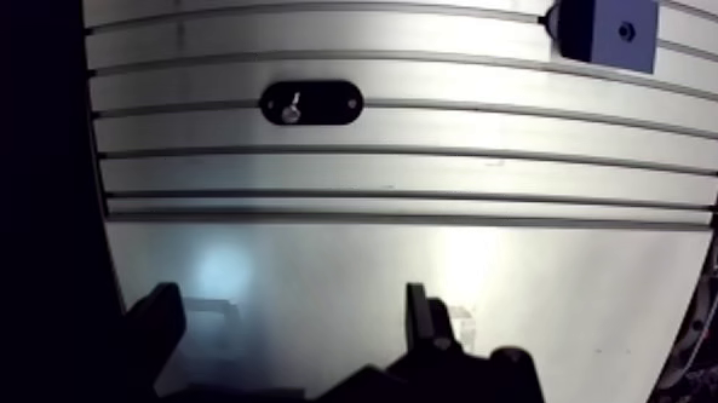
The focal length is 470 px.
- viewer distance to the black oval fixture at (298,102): 44 cm
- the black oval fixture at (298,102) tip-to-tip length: 10 cm
